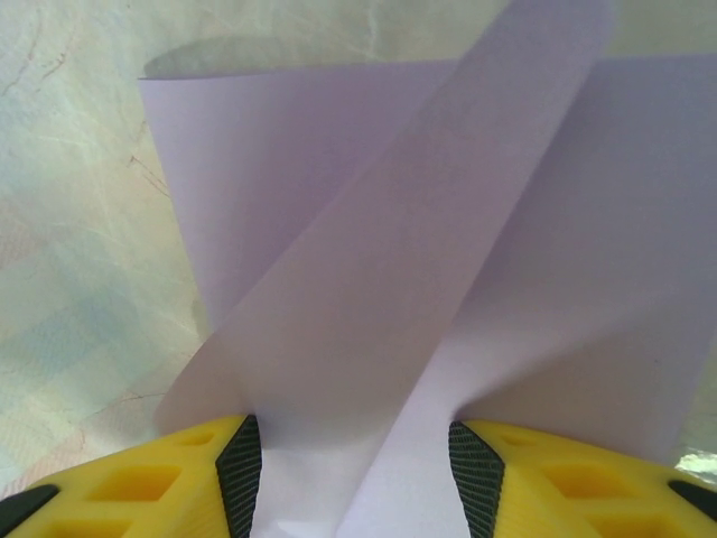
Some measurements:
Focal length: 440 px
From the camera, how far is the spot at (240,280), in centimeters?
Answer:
approximately 9.9 centimeters
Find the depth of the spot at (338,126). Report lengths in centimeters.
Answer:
approximately 7.0 centimeters
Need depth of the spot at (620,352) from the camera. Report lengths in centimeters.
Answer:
approximately 6.7 centimeters
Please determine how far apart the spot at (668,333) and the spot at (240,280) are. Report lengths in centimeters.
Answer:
approximately 8.0 centimeters
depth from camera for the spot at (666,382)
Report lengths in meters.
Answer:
approximately 0.066 meters
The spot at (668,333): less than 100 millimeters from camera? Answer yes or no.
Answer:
yes
